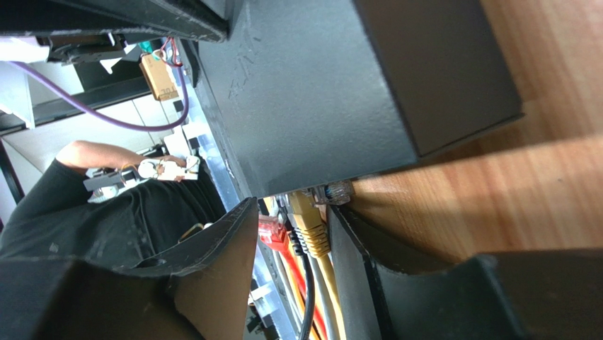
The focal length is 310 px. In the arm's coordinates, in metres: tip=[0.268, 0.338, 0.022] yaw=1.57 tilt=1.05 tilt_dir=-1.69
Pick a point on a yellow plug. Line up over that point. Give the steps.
Yellow plug: pixel (310, 225)
Where the gripper would land: (296, 203)
Gap right in the picture ≈ 0.017 m
Gap up in the picture ≈ 0.004 m
Picture right, in the arm's axes = (cos(yaw), sin(yaw)) = (cos(1.57), sin(1.57)) = (0.001, 1.000)
Picture up, in the arm's axes = (-sin(yaw), cos(yaw)) = (-1.000, 0.001)
Move = gap right * picture right + gap up * picture up = 0.017 * (0.001, 1.000) + 0.004 * (-1.000, 0.001) = (-0.004, 0.017) m
New position = tip + move = (0.268, 0.338) + (-0.004, 0.017) = (0.264, 0.355) m
Distance to move = sqrt((-0.004)^2 + 0.017^2) = 0.017 m
Lined up already (within 0.02 m)? 0.017 < 0.02, so yes
